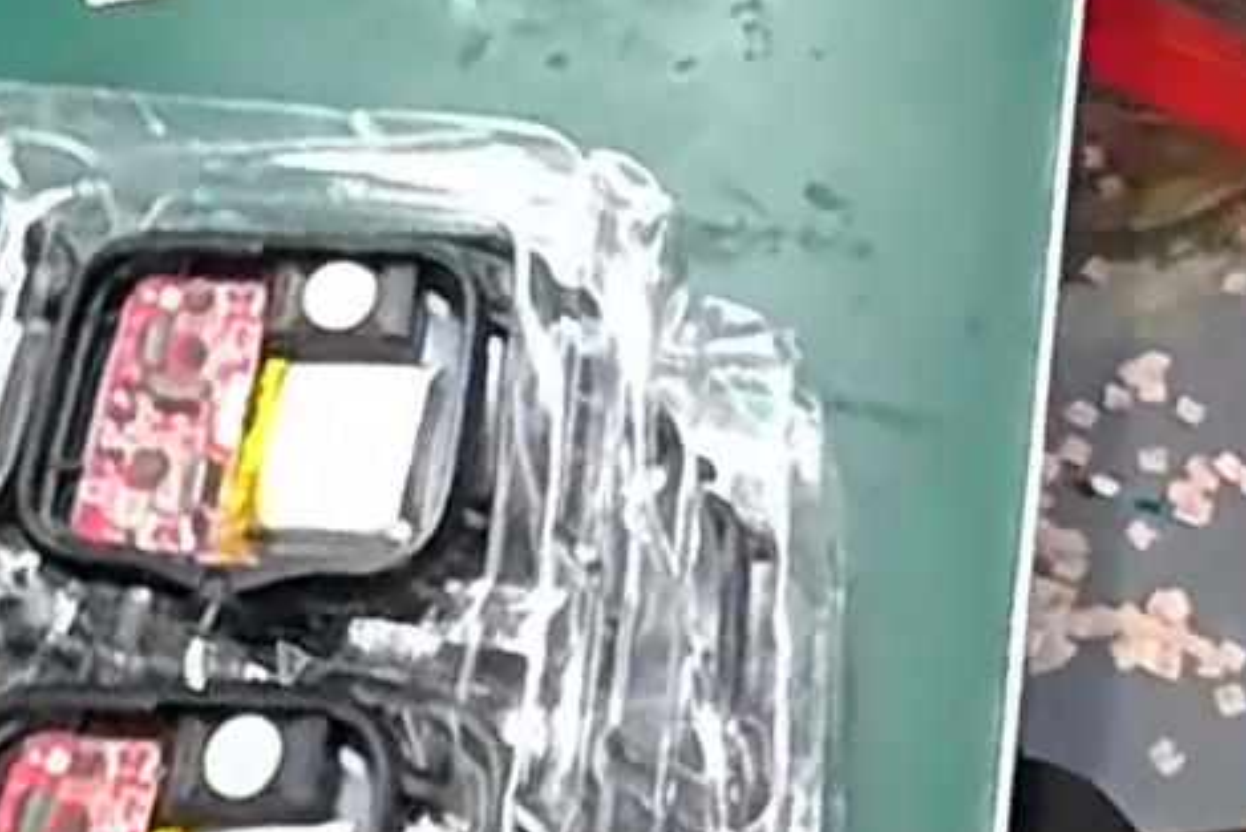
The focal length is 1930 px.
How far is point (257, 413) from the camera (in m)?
0.19
